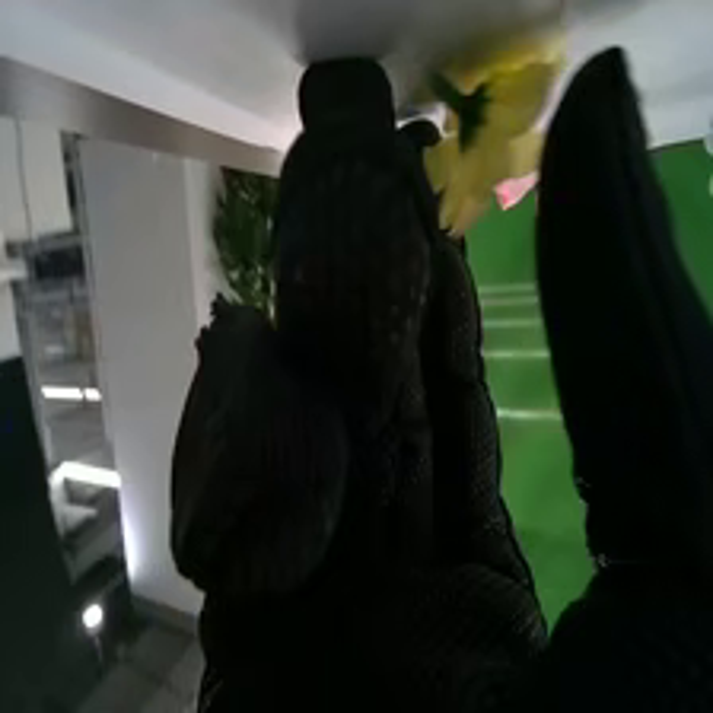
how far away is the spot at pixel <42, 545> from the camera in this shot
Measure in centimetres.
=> 66.0 centimetres from the camera.
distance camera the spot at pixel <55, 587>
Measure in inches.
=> About 26.7 inches from the camera.
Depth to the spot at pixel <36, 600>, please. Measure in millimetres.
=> 646 millimetres.
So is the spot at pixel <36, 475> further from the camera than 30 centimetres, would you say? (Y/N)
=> Y
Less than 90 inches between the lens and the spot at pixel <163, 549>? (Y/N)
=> N
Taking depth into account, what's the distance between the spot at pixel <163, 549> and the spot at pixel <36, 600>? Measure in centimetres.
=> About 262.5 centimetres, straight-line.
